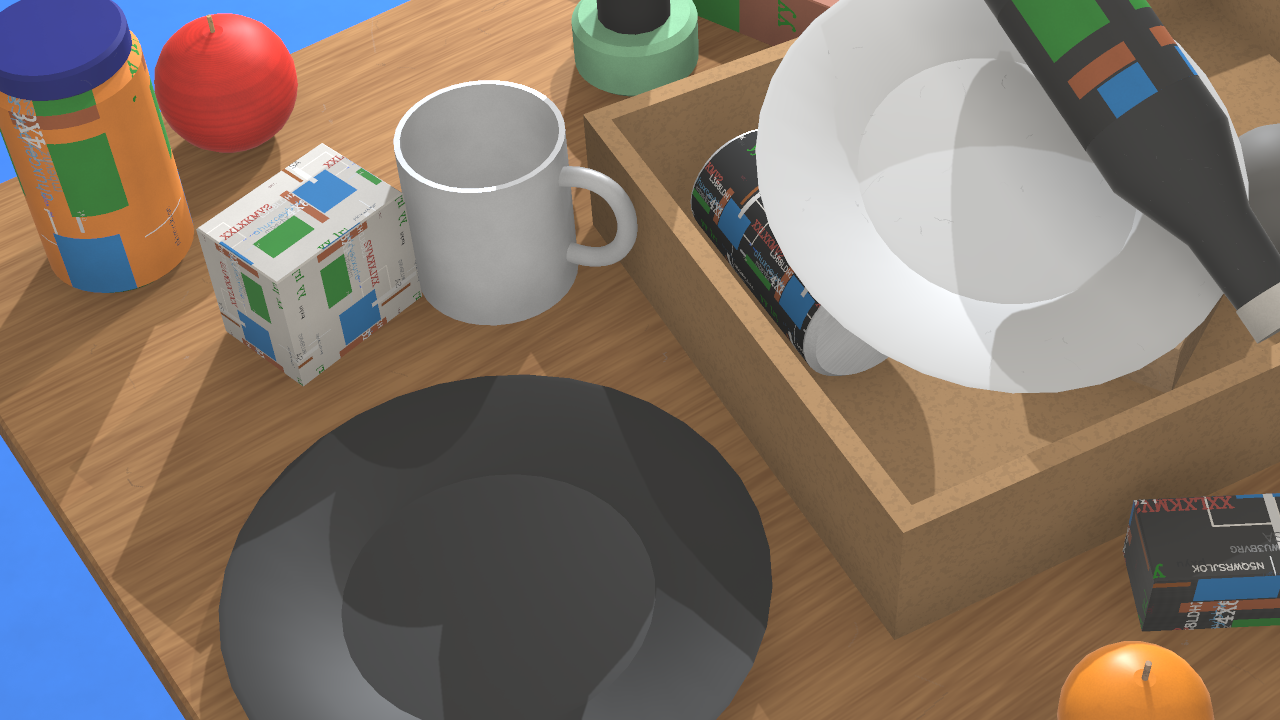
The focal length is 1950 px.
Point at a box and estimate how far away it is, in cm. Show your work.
Position in the image: (311, 262)
Edge pixels: (258, 186), (369, 335)
Size in pixels = √((369 - 258)² + (335 - 186)²) = 186 px
Actual size ≈ 9.1 cm
Distance = focal length · actual size / size in pixels = 1950 · 9.1 / 186 = 95.4 cm
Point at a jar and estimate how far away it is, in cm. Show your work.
Position in the image: (90, 145)
Edge pixels: (13, 163), (162, 119)
Size in pixels = √((162 - 13)² + (163 - 119)²) = 155 px
Actual size ≈ 7.4 cm
Distance = focal length · actual size / size in pixels = 1950 · 7.4 / 155 = 93.1 cm
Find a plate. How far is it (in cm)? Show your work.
Position in the image: (499, 564)
Edge pixels: (234, 547), (768, 547)
Size in pixels = 768 - 234 = 534 px
Actual size ≈ 23.8 cm
Distance = focal length · actual size / size in pixels = 1950 · 23.8 / 534 = 86.9 cm
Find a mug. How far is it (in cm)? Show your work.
Position in the image: (503, 227)
Edge pixels: (425, 97), (561, 298)
Size in pixels = √((561 - 425)² + (298 - 97)²) = 243 px
Actual size ≈ 12.1 cm
Distance = focal length · actual size / size in pixels = 1950 · 12.1 / 243 = 97.1 cm
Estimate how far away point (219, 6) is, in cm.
244.6
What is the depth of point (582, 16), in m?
1.092
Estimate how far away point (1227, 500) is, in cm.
83.5
